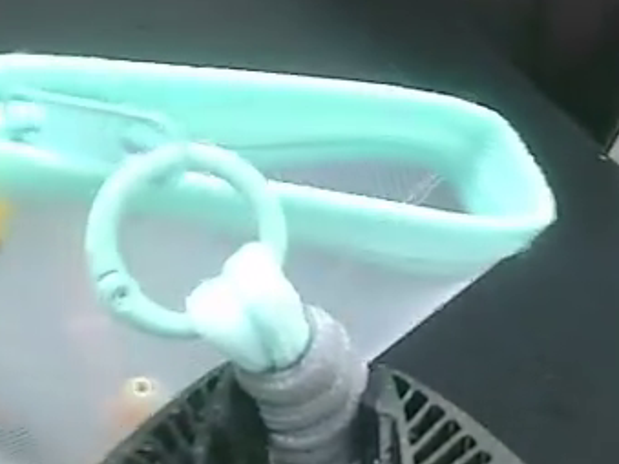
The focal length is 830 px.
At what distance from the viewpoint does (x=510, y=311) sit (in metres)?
0.403

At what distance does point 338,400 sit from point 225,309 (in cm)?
2.5

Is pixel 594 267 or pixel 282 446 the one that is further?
pixel 594 267

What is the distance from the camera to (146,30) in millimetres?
449

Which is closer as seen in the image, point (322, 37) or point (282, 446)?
point (282, 446)

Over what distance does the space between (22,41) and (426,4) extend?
0.247 metres

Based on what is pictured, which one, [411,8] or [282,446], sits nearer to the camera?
[282,446]

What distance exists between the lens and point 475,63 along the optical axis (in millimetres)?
511

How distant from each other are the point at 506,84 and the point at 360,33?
0.095m

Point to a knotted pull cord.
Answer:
(298, 391)

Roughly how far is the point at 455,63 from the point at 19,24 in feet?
0.801

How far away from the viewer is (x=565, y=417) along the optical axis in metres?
0.374

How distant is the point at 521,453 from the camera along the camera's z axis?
1.172 feet

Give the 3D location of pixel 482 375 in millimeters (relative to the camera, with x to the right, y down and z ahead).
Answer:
(80, 66, 376)

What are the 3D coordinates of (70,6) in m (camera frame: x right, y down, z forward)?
(-0.122, -0.115, 0.444)

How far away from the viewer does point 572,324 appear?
1.342ft

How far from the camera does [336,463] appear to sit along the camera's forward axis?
127 millimetres

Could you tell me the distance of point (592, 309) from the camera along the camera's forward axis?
0.418 meters

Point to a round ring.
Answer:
(187, 240)
